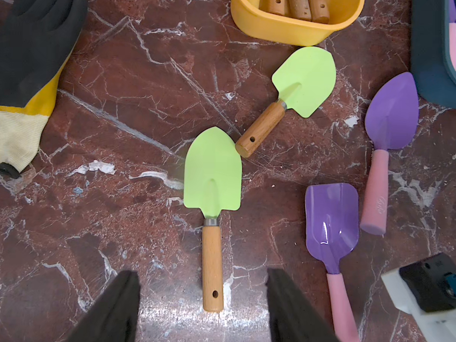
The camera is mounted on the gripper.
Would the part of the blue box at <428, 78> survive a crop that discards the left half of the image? yes
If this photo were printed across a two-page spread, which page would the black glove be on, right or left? left
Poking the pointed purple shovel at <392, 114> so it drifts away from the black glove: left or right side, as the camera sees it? left
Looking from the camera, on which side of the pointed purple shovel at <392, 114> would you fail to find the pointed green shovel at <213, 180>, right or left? right
